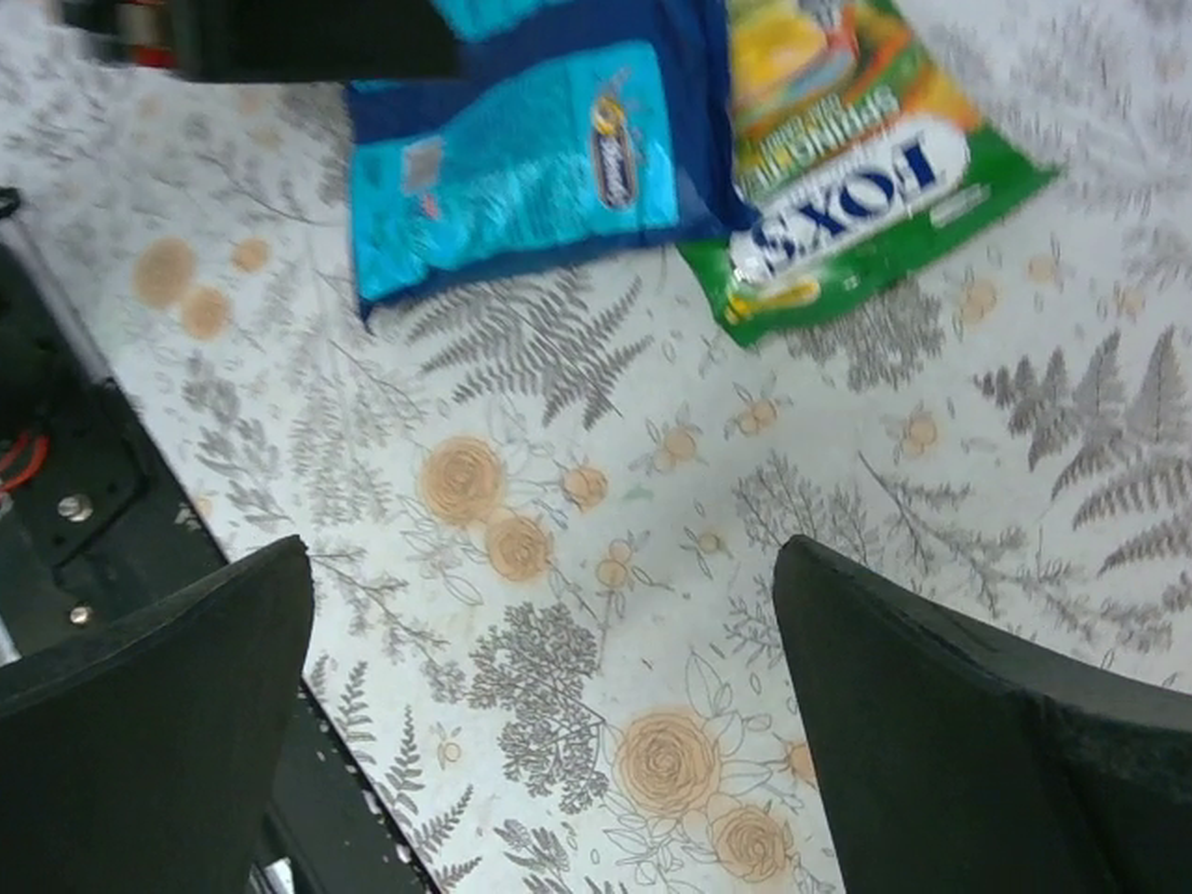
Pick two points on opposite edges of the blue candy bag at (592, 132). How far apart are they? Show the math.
True span ≈ 17.0 cm
Edges: (352, 166), (726, 114)
Span in the image = sqrt((726 - 352)^2 + (166 - 114)^2) = 378 px
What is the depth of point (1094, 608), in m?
0.286
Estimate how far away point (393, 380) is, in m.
0.382
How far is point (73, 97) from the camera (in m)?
0.481
